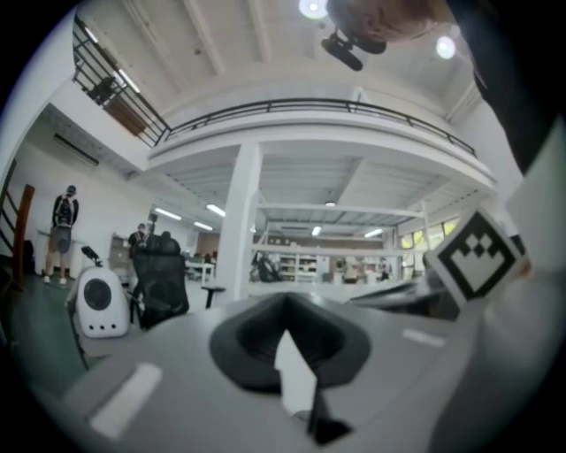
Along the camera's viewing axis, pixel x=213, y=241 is 188.5 in out.
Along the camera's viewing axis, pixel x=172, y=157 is 62.7 in out.
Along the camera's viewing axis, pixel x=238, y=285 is 42.1 in out.
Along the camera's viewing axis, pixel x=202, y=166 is 83.1 in out.
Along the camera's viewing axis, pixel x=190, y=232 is 191.5 in out.
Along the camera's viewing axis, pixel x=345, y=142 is 49.7 in out.
